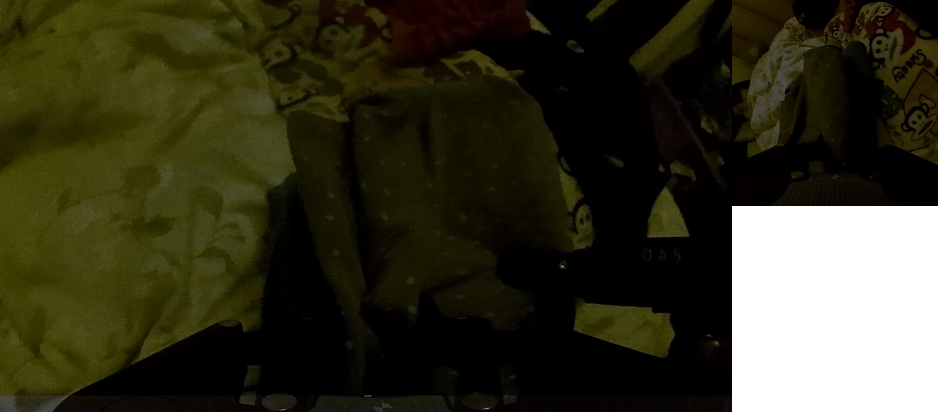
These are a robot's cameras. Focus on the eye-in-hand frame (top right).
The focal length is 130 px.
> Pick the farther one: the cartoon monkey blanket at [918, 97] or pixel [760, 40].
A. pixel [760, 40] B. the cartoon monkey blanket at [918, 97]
A
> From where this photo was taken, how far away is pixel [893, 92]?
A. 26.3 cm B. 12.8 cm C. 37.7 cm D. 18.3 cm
D
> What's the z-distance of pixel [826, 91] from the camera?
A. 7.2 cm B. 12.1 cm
B
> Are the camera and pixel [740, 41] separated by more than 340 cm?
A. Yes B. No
B
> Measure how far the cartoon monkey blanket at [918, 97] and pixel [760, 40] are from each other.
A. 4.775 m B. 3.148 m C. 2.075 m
C
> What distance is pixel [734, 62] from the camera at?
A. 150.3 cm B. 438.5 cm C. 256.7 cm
A
